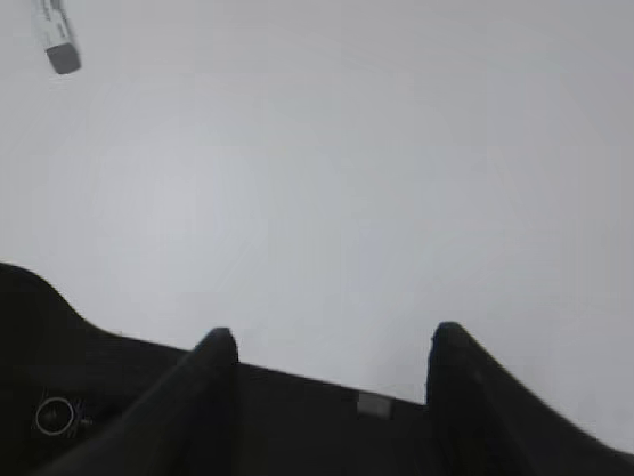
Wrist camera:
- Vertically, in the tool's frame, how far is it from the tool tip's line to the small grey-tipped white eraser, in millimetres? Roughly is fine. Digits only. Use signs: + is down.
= -53
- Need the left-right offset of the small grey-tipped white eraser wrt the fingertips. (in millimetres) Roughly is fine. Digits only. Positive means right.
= -157
